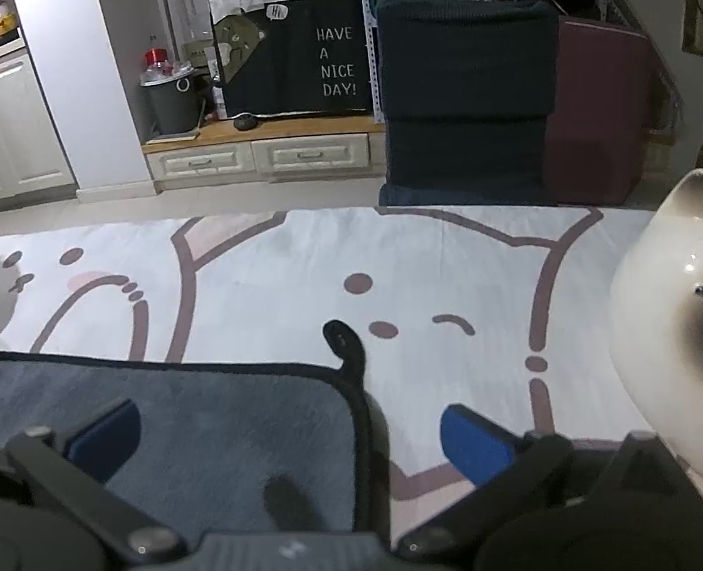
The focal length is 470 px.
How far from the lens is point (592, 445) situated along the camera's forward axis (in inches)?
8.33

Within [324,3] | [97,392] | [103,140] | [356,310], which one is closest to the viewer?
[97,392]

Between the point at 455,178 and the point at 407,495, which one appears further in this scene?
the point at 455,178

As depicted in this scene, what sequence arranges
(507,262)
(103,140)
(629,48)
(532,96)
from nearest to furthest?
(507,262)
(532,96)
(629,48)
(103,140)

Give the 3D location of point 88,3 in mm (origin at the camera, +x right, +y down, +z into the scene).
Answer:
(-1011, -1161, 1401)

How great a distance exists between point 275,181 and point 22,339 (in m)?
1.759

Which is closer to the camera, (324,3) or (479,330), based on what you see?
(479,330)

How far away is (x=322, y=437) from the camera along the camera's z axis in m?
0.218

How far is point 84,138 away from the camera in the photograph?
1821 millimetres

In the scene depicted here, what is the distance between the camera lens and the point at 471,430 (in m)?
0.117

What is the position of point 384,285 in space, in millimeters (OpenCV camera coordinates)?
(22, 0, 313)

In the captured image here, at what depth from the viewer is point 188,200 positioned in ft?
6.362

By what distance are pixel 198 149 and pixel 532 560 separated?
2.043 m

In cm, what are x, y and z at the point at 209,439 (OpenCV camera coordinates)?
(-7.1, 7.9, 22.0)

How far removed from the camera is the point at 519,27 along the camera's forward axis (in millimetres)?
785

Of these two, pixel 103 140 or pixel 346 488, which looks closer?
pixel 346 488

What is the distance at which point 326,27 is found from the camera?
63.17 inches

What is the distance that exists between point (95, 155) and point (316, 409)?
2.141 meters

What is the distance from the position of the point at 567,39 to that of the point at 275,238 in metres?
1.416

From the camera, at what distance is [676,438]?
193 mm

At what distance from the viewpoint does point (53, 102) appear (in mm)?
1686

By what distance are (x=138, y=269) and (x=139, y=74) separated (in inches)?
73.75

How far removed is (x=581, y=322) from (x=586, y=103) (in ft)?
4.836
